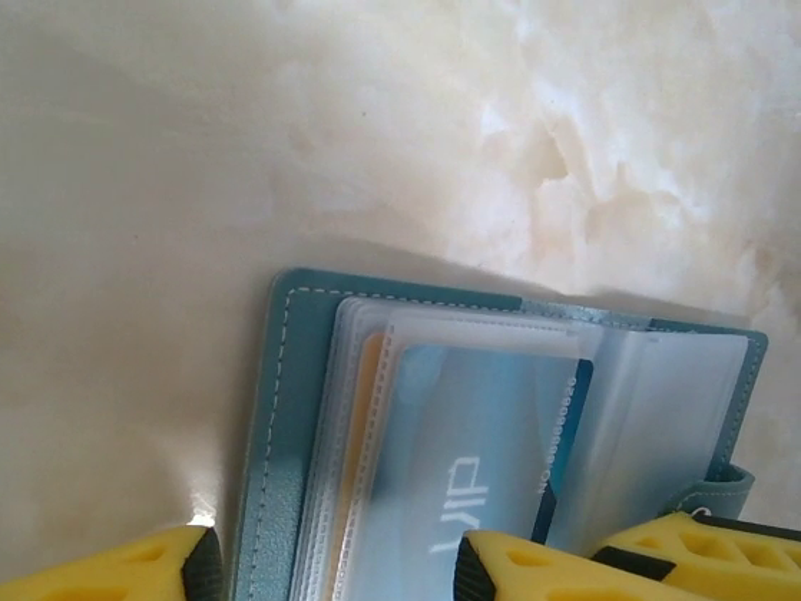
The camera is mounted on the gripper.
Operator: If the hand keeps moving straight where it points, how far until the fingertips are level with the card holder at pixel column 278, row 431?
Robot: 13 millimeters
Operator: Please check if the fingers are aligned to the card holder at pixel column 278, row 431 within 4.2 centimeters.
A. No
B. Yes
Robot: B
